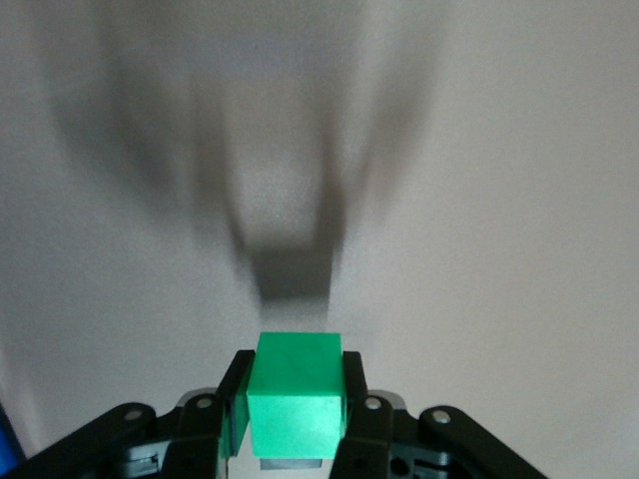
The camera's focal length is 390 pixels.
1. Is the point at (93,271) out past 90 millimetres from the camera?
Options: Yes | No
Yes
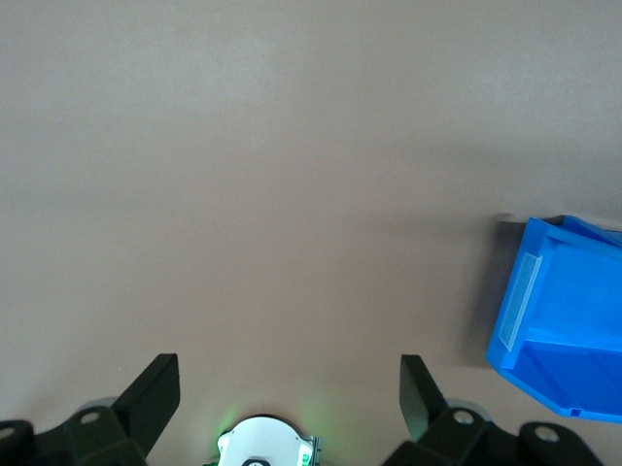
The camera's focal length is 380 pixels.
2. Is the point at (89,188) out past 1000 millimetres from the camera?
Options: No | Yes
No
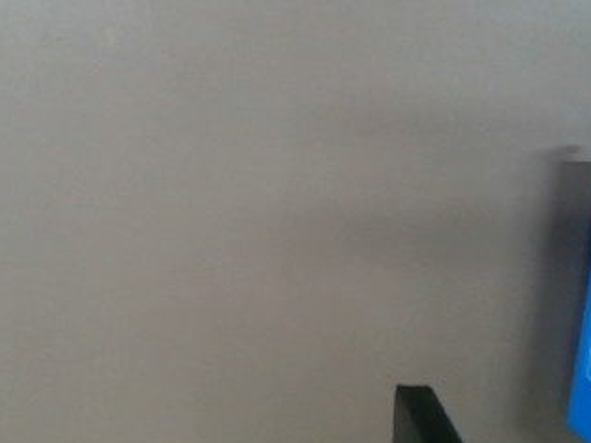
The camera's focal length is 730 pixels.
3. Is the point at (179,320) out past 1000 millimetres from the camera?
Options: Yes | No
No
